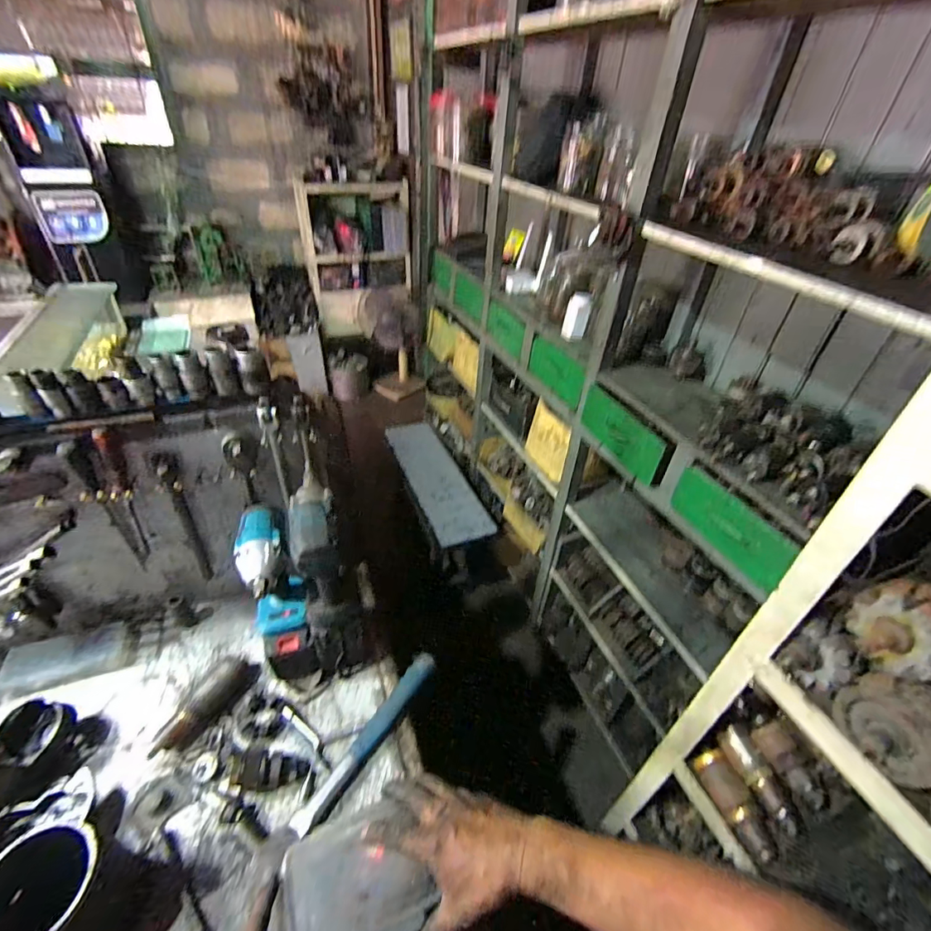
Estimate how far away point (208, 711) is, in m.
0.664
